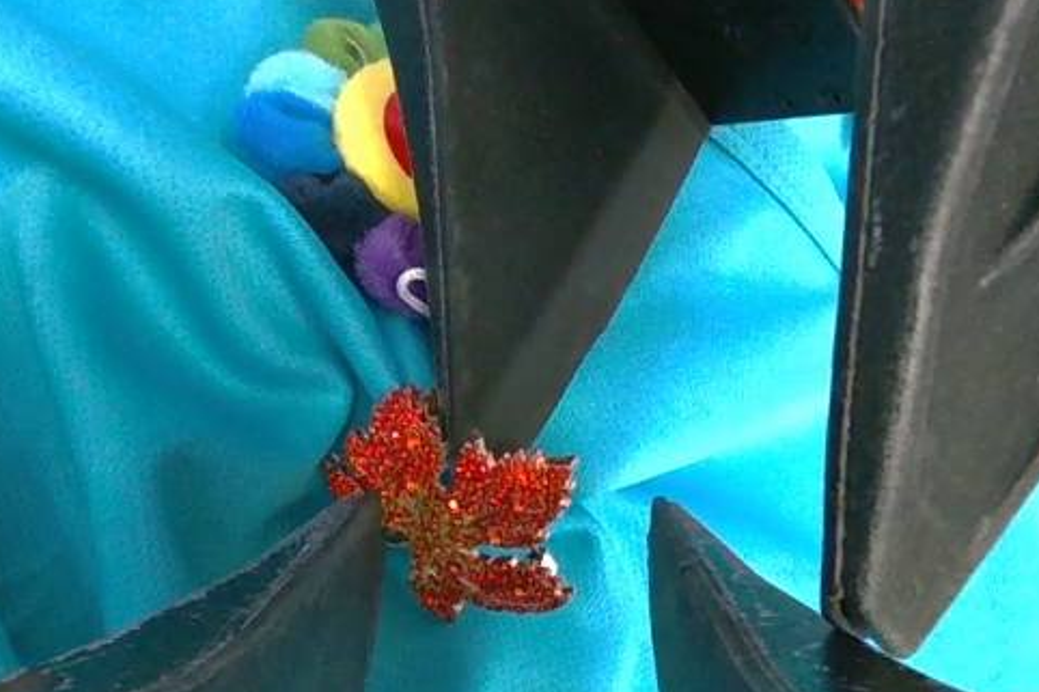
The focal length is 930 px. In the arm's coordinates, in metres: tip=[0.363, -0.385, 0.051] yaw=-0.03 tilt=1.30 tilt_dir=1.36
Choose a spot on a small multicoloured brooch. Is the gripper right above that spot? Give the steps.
Small multicoloured brooch: pixel (475, 520)
Spot straight below the gripper: (513, 517)
Offset right in the image ≈ -0.008 m
Offset up in the image ≈ -0.002 m
Image right, in the arm's axes = (cos(yaw), sin(yaw)) = (cos(-0.03), sin(-0.03)) = (1.000, -0.030)
Image up, in the arm's axes = (-sin(yaw), cos(yaw)) = (0.030, 1.000)
Move = offset right * image right + offset up * image up = -0.008 * (1.000, -0.030) + (-0.002) * (0.030, 1.000) = (-0.008, -0.002) m
Target = tip + move = (0.363, -0.385) + (-0.008, -0.002) = (0.355, -0.387) m
Length of the move = sqrt((-0.008)^2 + (-0.002)^2) = 0.008 m
Lined up (within 0.02 m)? 0.008 < 0.02, so yes
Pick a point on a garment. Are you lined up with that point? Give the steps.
Garment: pixel (18, 350)
Spot straight below the gripper: (513, 517)
Offset right in the image ≈ -0.074 m
Offset up in the image ≈ 0.021 m
Image right, in the arm's axes = (cos(yaw), sin(yaw)) = (cos(-0.03), sin(-0.03)) = (1.000, -0.030)
Image up, in the arm's axes = (-sin(yaw), cos(yaw)) = (0.030, 1.000)
Move = offset right * image right + offset up * image up = -0.074 * (1.000, -0.030) + 0.021 * (0.030, 1.000) = (-0.073, 0.023) m
Target = tip + move = (0.363, -0.385) + (-0.073, 0.023) = (0.290, -0.362) m
Length of the move = sqrt((-0.073)^2 + 0.023^2) = 0.077 m
Lined up (within 0.02 m)? 0.077 >= 0.02, so no
